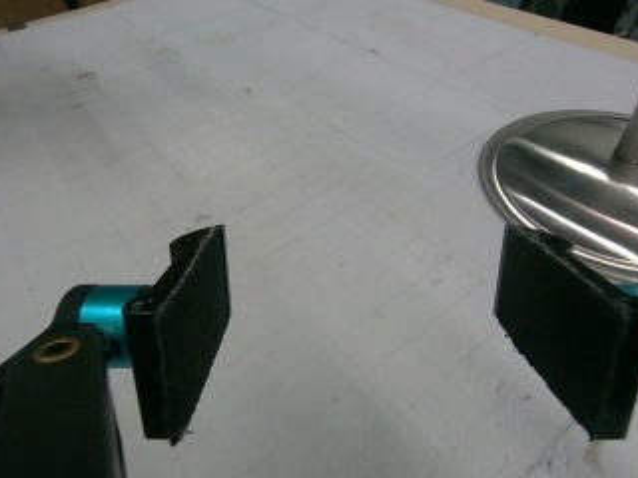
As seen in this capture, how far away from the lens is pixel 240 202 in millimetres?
246

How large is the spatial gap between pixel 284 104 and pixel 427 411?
0.785ft

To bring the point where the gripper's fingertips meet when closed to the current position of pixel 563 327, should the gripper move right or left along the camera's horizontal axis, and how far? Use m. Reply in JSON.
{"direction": "right", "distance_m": 0.037}

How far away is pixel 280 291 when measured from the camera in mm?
200

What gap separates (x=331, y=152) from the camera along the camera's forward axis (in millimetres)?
274

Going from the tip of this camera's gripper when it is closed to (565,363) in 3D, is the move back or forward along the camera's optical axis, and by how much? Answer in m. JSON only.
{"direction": "back", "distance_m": 0.032}

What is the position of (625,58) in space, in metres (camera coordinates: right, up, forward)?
(0.241, 0.142, 0.338)

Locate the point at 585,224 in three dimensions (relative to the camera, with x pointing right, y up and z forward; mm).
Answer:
(130, 7, 211)

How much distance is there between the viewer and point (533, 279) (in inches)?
3.54

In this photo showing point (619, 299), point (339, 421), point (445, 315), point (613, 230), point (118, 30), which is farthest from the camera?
point (118, 30)

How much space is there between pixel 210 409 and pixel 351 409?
0.053 metres

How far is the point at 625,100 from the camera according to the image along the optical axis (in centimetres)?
29.5

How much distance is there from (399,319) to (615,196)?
0.439ft

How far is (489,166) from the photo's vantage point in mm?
250

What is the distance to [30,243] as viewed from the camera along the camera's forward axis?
233mm

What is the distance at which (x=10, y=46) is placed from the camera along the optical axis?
438 millimetres

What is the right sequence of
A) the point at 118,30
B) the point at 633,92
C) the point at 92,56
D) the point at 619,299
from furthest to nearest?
the point at 118,30 > the point at 92,56 > the point at 633,92 > the point at 619,299

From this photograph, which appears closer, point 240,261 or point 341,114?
point 240,261

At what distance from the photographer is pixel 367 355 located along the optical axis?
175mm

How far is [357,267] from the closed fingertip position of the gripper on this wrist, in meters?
0.095

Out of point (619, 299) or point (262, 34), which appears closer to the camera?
point (619, 299)

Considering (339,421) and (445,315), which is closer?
(339,421)

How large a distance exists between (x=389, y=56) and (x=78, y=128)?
0.829 ft

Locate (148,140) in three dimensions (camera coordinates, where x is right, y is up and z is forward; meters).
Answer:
(-0.117, 0.068, 0.298)

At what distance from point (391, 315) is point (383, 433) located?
50mm

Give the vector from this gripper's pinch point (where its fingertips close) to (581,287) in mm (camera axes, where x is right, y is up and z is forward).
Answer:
(37, -2, -37)
